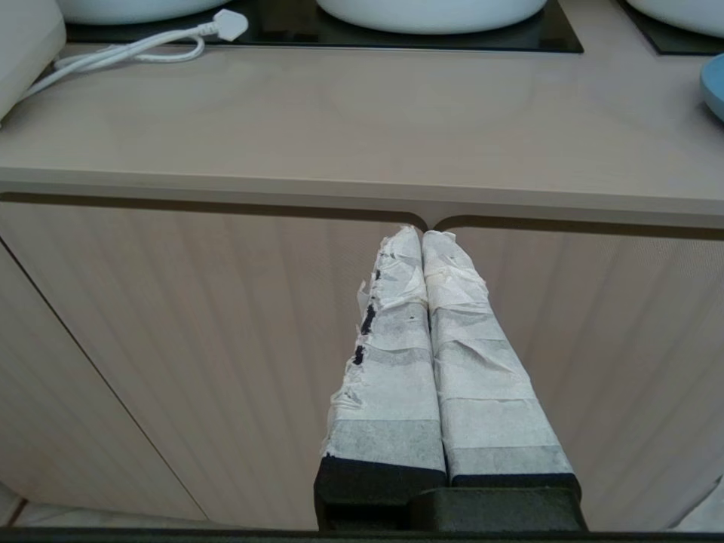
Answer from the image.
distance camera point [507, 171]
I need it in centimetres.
39.2

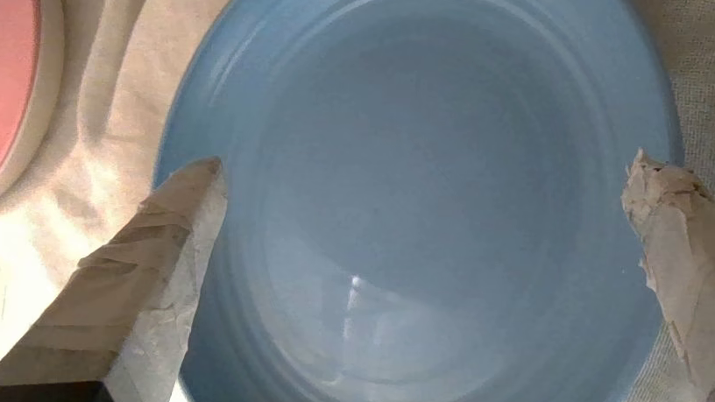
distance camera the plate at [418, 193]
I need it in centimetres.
17.0

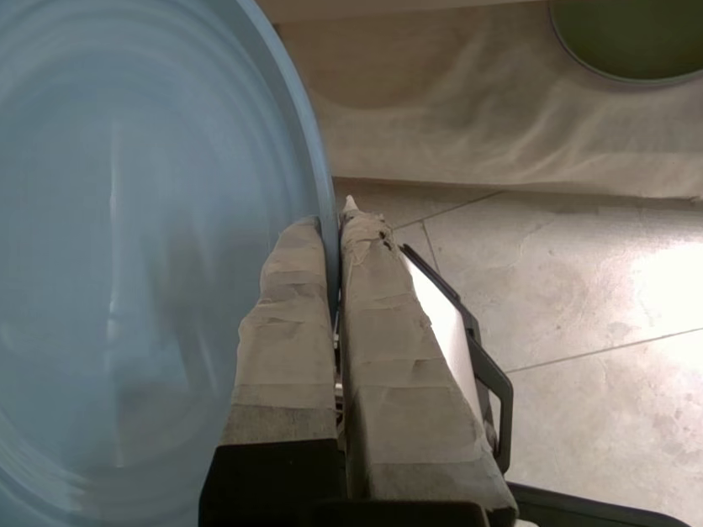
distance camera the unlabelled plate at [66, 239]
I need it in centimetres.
18.0

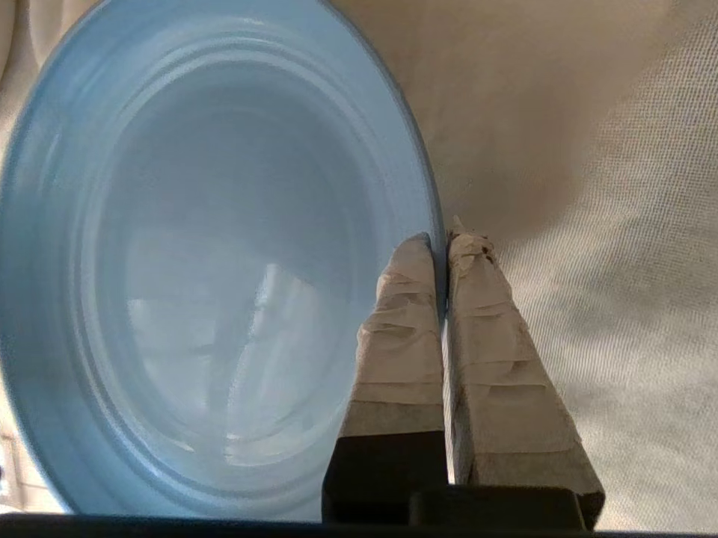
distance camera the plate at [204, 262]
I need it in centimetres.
19.5

